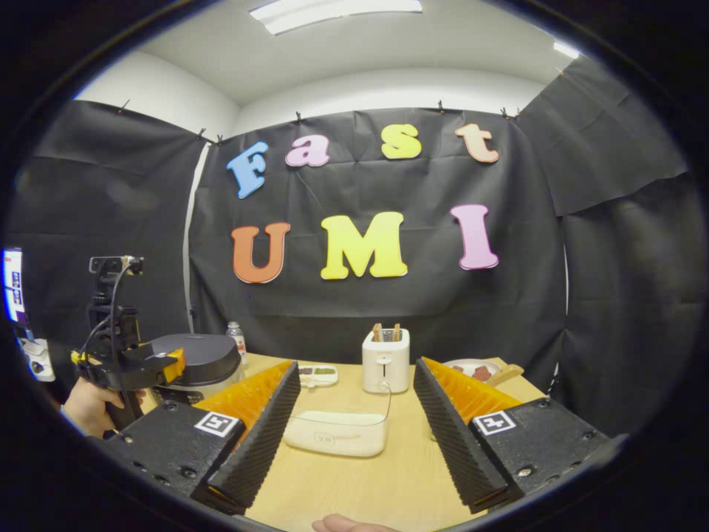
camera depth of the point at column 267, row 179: 1056mm.
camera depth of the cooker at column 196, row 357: 325mm.
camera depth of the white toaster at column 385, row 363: 539mm.
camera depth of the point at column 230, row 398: 87mm.
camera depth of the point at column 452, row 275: 862mm.
